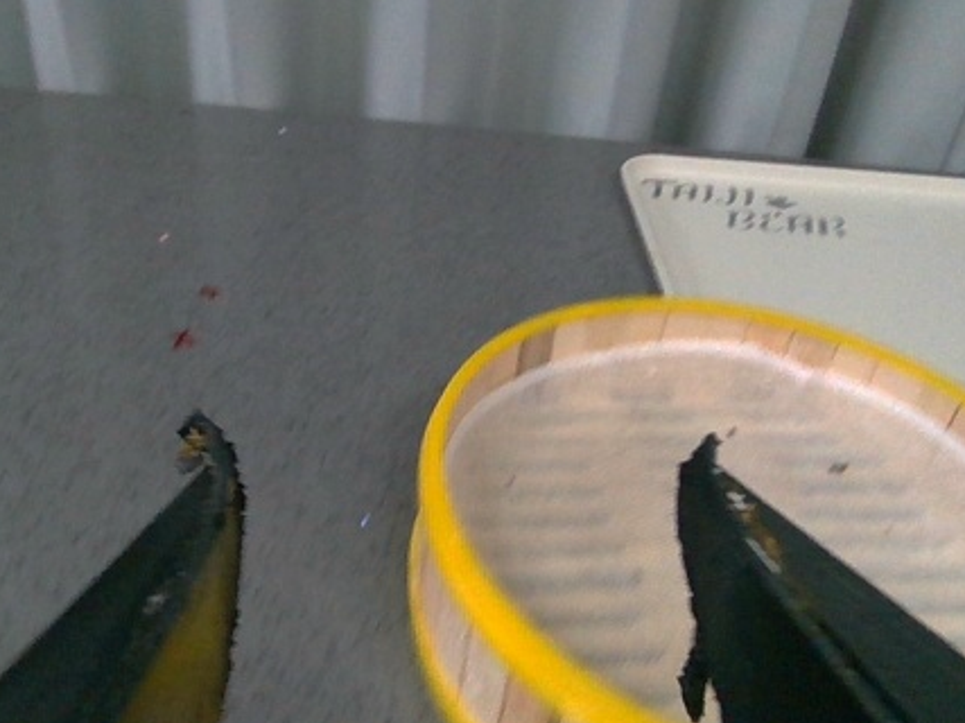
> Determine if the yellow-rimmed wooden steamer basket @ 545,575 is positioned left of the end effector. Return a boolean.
false
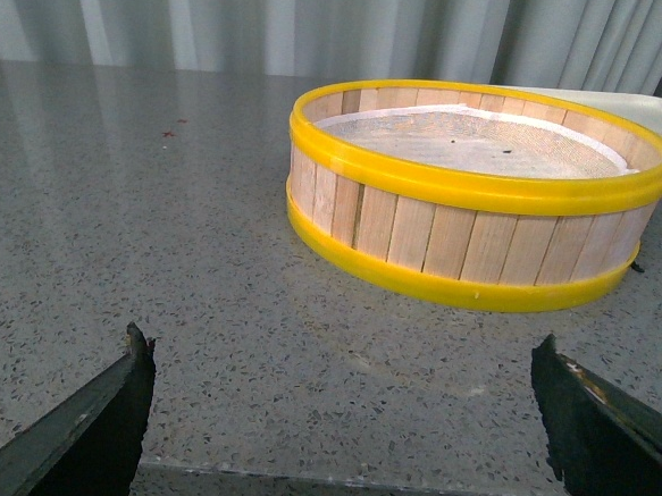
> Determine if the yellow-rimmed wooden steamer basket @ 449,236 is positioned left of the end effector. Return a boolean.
false
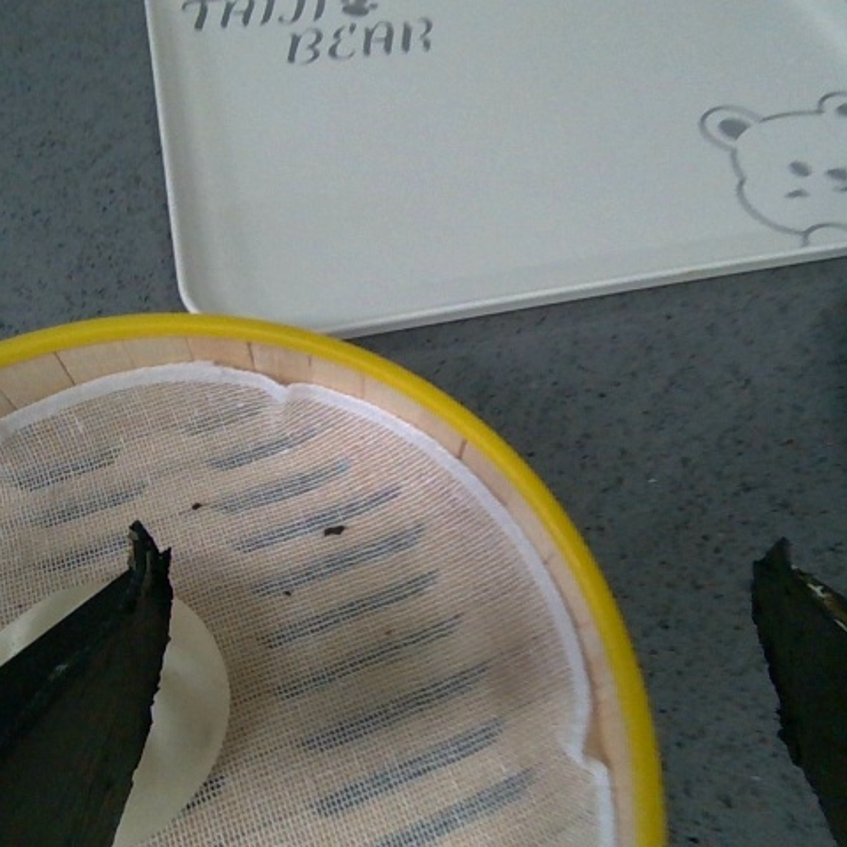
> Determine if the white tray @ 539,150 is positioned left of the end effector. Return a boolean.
false
